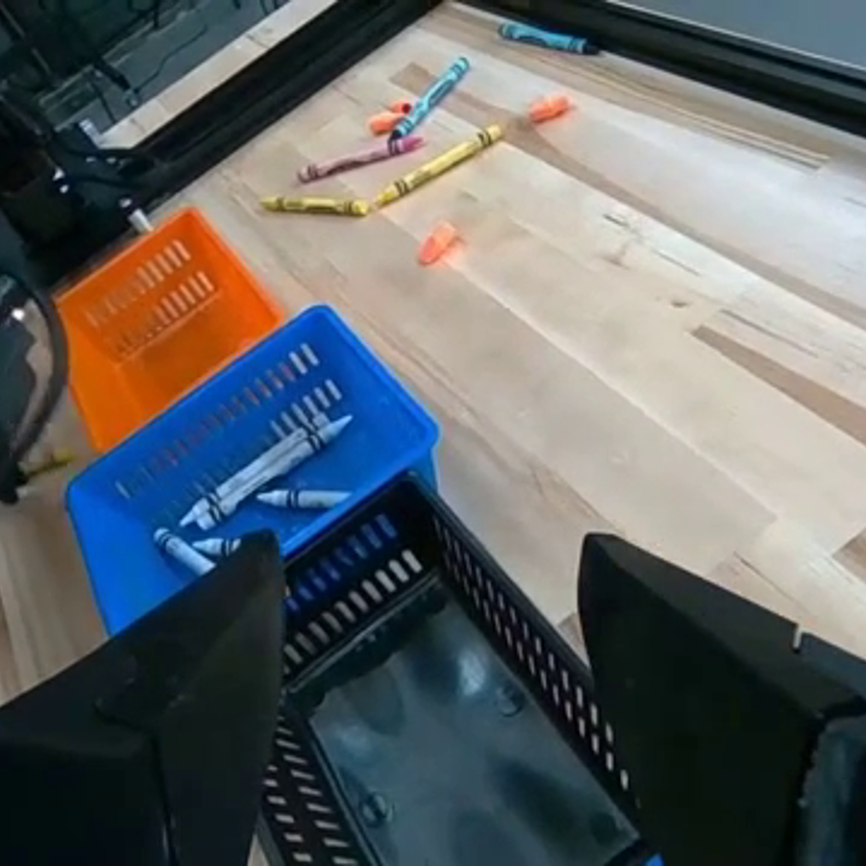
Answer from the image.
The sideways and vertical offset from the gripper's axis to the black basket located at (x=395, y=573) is 0.0 inches to the left and 4.5 inches down.
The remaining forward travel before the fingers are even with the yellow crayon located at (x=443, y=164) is 16.9 inches.
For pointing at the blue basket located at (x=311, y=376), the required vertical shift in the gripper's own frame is down.
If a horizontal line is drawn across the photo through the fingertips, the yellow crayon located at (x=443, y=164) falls above it.
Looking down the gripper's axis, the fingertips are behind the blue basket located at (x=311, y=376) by 11.0 inches.
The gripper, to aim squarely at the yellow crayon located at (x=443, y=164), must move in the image up.
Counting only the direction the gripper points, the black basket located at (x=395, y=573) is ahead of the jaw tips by 7.5 inches.
